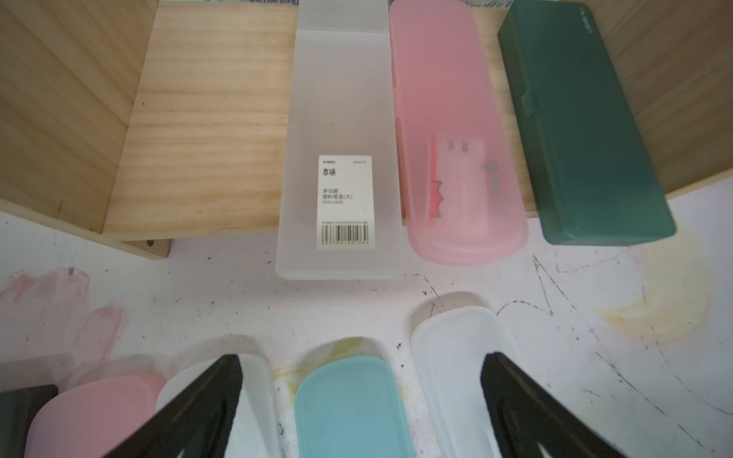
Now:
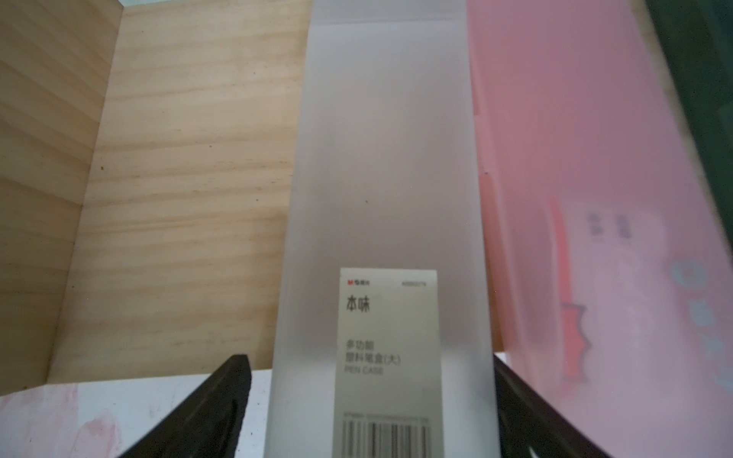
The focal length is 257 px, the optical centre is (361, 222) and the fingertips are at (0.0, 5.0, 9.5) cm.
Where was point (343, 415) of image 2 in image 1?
[321, 223]
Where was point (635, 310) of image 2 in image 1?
[466, 184]
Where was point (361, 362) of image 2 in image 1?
[331, 198]
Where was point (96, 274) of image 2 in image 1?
[139, 169]
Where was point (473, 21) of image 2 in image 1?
[396, 37]
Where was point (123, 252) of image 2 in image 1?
[160, 156]
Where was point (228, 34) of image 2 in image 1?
[239, 28]
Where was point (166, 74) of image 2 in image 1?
[192, 48]
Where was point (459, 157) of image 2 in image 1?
[383, 105]
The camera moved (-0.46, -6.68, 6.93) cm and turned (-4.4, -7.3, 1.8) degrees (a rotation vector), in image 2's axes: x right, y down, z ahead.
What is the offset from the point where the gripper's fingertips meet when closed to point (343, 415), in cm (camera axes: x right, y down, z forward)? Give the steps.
Same point in image 1: (321, 223)
Lens distortion: small
With the camera's turn undone = (321, 223) rotated by (4.4, 7.3, -1.8) degrees = (354, 204)
Shift in y = 204 - 415 = -211 px
Pixels from centre = 204 - 222 = -18 px
Depth = (focal length · move down - pixels from centre · move ahead) / shift = (257 · (-6.68) - (-18) · 6.93) / (-211) = (-1716.76 - (-124.74)) / (-211) = -1592.02 / (-211) = 7.5 cm
Right of the camera ≈ -0.6 cm
Down from the camera ≈ 5.2 cm
Offset = (right, down, depth) - fingertips = (-0.6, 5.2, 7.5) - (0.0, 5.0, 9.5) = (-0.6, 0.2, -2.0) cm
Would closing now pinch that exact spot? yes
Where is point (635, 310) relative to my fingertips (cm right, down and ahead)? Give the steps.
Same point in image 1: (466, 184)
Lens distortion: small
With the camera's turn undone = (466, 184) rotated by (4.4, 7.3, -1.8) degrees = (507, 156)
Shift in y = 156 - 310 = -154 px
Pixels from centre = 156 - 222 = -66 px
Depth = (focal length · move down - pixels from centre · move ahead) / shift = (257 · (-6.68) - (-66) · 6.93) / (-154) = (-1716.76 - (-457.38)) / (-154) = -1259.38 / (-154) = 8.2 cm
Right of the camera ≈ 8.7 cm
Down from the camera ≈ 2.6 cm
Offset = (right, down, depth) - fingertips = (8.7, 2.6, 8.2) - (0.0, 5.0, 9.5) = (8.7, -2.4, -1.3) cm
Would closing now pinch that exact spot? no
